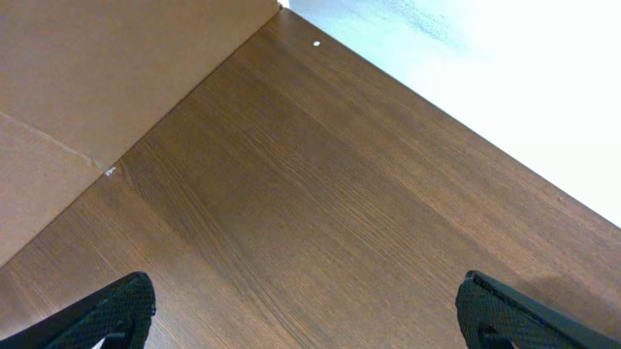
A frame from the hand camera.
Q: right shift needed to reach the brown cardboard sheet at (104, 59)?
A: no
Q: From the fingertips, how far forward (along the gripper axis) is the brown cardboard sheet?
A: 13.6 in
Q: Up or down, in the image from the gripper's camera, to point the fingers at the brown cardboard sheet?
A: up
